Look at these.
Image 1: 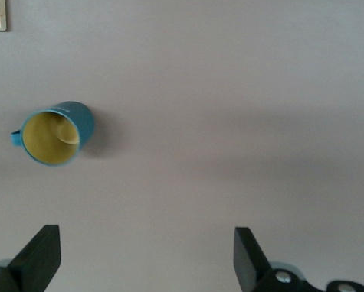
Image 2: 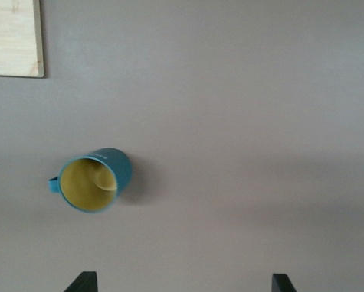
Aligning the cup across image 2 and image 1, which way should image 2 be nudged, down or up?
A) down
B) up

B) up

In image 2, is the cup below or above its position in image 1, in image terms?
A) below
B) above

A) below

